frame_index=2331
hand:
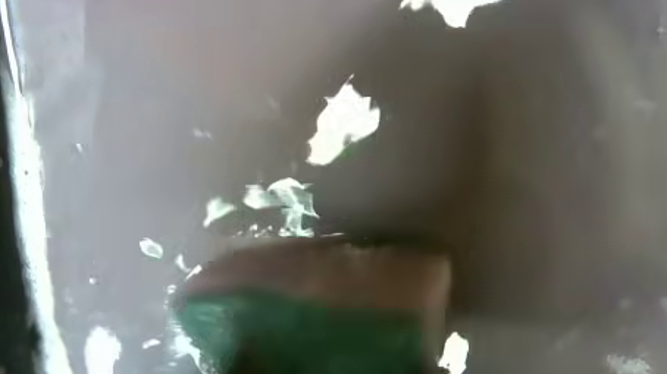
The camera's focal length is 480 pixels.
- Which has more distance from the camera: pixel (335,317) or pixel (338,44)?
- Pixel (338,44)
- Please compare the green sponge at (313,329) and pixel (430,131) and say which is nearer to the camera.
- The green sponge at (313,329)
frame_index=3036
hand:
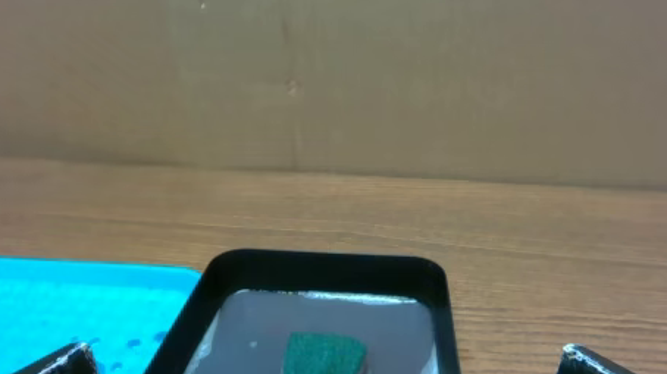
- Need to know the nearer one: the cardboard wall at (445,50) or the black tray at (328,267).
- The black tray
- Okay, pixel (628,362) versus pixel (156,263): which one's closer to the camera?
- Pixel (628,362)
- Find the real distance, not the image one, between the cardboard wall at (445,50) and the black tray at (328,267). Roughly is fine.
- About 302 mm
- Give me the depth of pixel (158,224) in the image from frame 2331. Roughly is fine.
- About 116 mm
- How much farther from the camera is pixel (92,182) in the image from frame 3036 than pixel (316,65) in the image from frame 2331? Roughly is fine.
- 541 mm
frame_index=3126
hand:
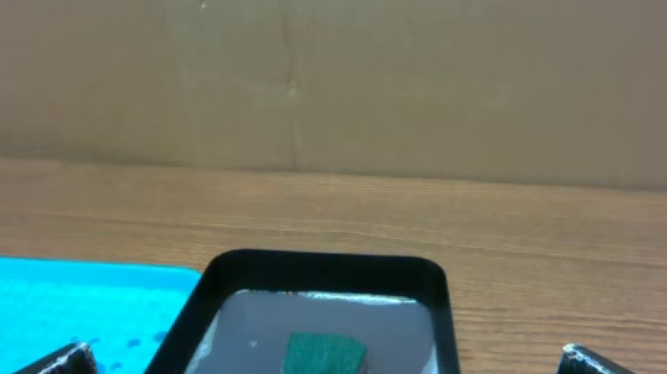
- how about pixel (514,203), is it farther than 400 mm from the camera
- Yes
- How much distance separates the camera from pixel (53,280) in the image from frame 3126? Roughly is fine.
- About 432 mm
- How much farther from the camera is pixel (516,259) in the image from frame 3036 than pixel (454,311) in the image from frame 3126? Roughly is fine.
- 66 mm
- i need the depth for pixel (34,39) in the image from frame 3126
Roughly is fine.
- About 646 mm
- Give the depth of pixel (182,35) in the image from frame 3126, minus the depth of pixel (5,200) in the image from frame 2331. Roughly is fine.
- 483 mm
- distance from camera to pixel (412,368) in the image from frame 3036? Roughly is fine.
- About 329 mm
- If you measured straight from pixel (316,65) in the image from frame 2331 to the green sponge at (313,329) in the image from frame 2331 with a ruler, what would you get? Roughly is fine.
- About 55 mm
